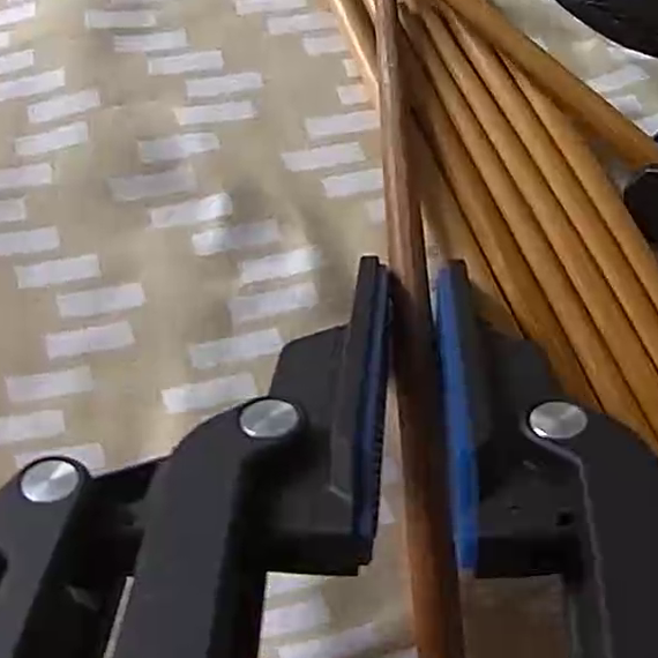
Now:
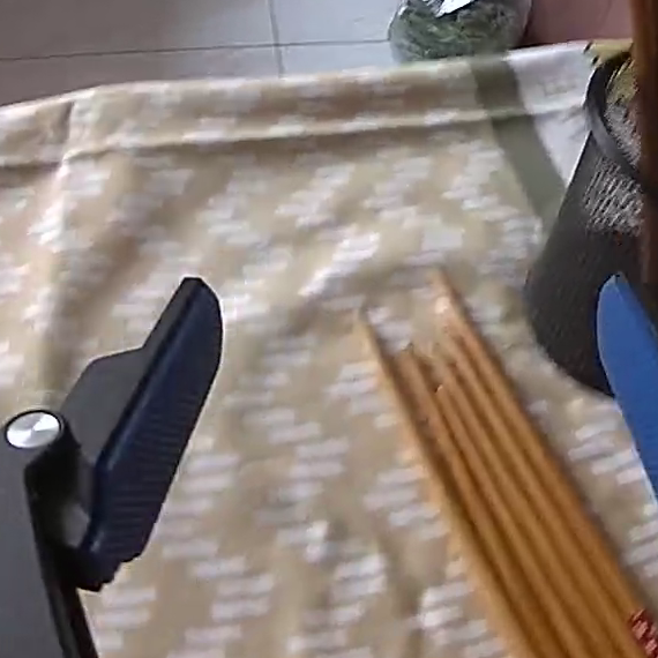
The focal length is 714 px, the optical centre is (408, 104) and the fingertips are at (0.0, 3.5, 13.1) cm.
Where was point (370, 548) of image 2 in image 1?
[291, 238]
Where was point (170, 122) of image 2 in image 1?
out of view
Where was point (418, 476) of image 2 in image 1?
[366, 124]
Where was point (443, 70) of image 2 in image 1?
out of view
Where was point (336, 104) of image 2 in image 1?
out of view
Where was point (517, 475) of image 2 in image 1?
[513, 123]
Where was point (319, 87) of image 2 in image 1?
out of view
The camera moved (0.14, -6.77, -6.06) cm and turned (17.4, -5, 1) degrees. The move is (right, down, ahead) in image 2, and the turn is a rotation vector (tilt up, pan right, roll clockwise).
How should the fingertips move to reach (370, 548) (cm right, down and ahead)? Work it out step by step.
Same point in image 1: (291, 238)
Lens distortion: too large to triangulate
Depth ≈ 17.9 cm
Right of the camera ≈ -1.1 cm
Down from the camera ≈ 13.0 cm
From the fingertips = (right, down, depth) − fingertips = (-1.1, 13.0, 17.9) − (0.0, 3.5, 13.1) = (-1.1, 9.5, 4.8) cm
Between the fingers? no
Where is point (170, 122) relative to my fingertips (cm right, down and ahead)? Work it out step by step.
Same point in image 1: out of view, so can't triangulate
Depth ≈ 29.6 cm
Right of the camera ≈ -10.3 cm
Down from the camera ≈ 0.8 cm
From the fingertips = (right, down, depth) − fingertips = (-10.3, 0.8, 29.6) − (0.0, 3.5, 13.1) = (-10.3, -2.7, 16.5) cm
Between the fingers? no
